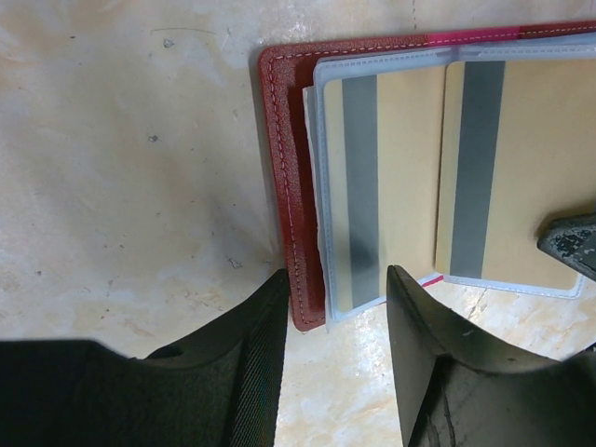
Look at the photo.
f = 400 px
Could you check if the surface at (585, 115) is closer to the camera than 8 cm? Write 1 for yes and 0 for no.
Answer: 0
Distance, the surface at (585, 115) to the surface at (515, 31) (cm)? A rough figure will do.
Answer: 4 cm
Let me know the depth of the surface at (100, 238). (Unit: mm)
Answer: 127 mm
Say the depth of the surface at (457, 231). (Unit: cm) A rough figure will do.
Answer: 16 cm
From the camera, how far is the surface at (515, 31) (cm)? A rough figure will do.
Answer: 14 cm
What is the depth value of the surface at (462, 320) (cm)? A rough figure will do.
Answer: 9 cm
